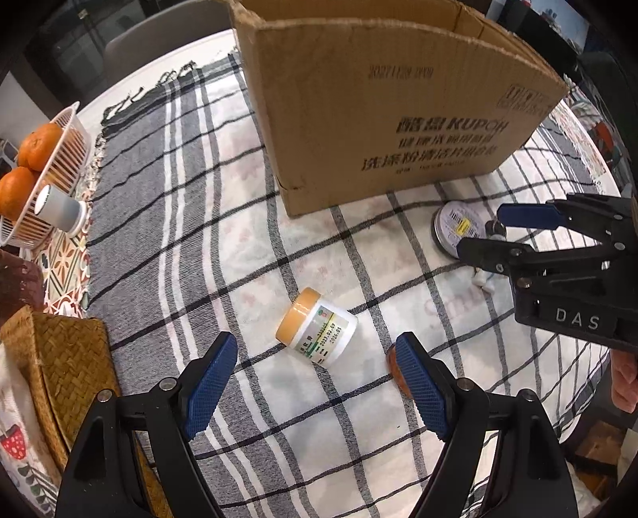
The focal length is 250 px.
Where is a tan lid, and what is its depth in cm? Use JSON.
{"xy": [309, 297], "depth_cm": 14.4}
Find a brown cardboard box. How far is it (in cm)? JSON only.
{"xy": [373, 98], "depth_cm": 8.6}
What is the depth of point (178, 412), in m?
0.063
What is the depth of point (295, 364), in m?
0.168
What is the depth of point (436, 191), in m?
0.200
